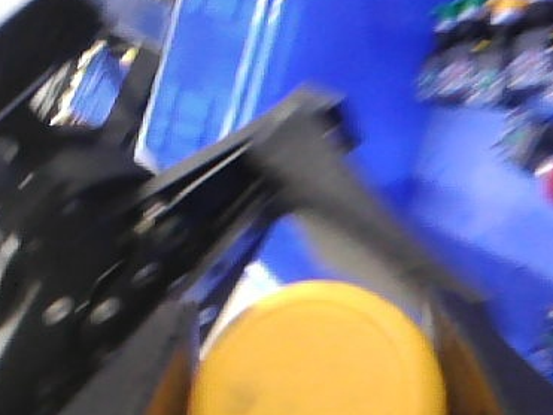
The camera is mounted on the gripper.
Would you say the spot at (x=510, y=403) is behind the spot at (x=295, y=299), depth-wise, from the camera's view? No
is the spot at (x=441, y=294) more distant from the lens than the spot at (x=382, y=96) No
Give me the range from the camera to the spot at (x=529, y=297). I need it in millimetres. 441 mm
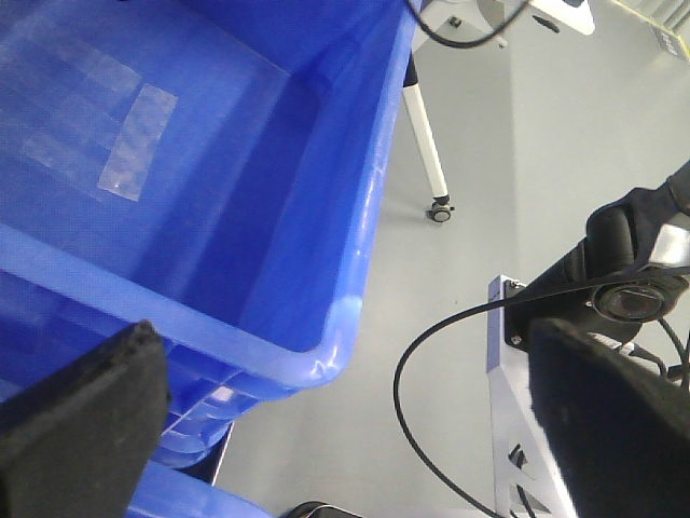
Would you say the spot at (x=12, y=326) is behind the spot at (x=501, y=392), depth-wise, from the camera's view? No
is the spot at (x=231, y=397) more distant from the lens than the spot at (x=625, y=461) Yes
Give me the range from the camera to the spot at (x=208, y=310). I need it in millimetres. 389 mm
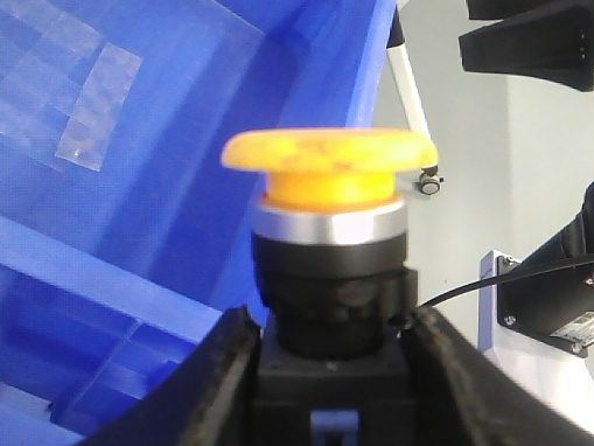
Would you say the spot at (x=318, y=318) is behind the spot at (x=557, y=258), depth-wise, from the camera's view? No
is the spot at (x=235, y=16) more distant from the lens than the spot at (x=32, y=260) Yes
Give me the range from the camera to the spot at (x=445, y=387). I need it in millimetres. 87 mm
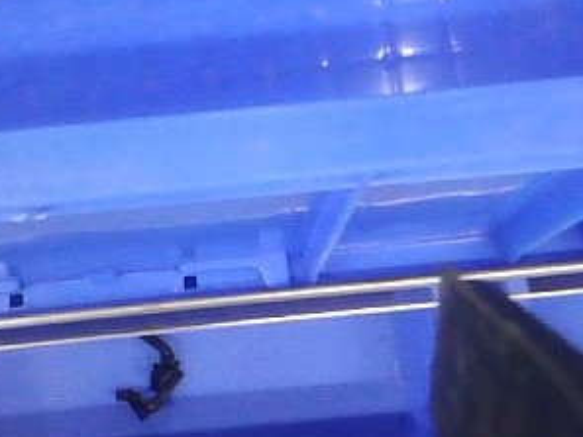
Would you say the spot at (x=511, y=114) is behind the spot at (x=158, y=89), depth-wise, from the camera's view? No
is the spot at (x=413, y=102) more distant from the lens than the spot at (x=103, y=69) No
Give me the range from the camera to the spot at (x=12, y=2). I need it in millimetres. 340 mm
